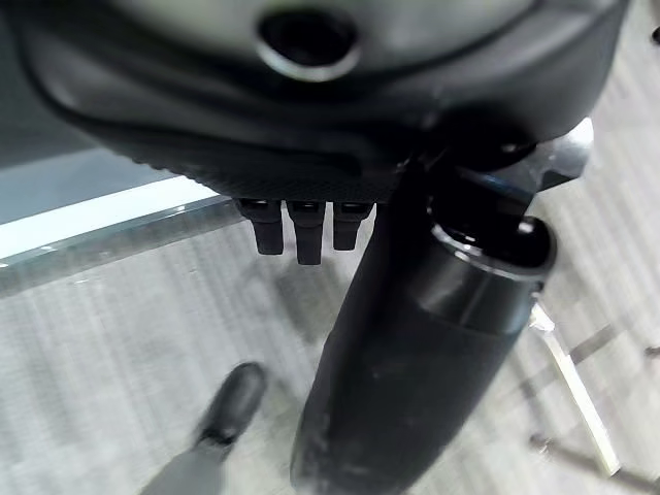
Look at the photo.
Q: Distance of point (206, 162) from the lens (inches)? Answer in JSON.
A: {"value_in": 3}
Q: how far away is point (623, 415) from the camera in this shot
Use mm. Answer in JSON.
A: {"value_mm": 702}
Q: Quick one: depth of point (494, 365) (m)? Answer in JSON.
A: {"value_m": 0.07}
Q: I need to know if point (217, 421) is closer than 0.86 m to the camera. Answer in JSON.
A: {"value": true}
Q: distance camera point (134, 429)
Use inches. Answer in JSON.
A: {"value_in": 18}
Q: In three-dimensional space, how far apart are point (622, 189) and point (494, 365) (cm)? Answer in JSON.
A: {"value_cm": 104}
